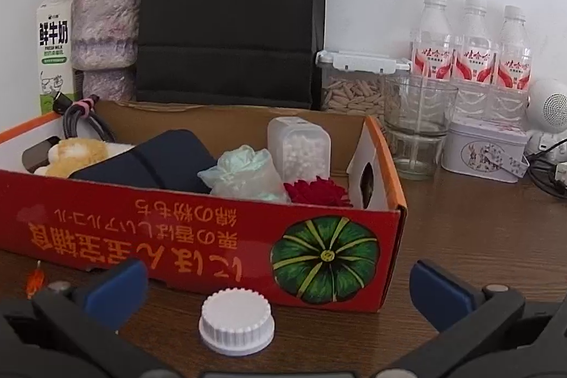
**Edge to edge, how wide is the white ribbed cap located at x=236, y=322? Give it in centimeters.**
4 centimeters

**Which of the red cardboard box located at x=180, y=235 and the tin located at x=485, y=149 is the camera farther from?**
the tin

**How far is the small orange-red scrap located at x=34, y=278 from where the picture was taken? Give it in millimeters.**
214 millimeters

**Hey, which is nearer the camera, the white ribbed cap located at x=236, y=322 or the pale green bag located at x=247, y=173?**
the white ribbed cap

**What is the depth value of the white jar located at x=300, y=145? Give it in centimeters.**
34 centimeters

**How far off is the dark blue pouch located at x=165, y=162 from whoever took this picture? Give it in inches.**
12 inches

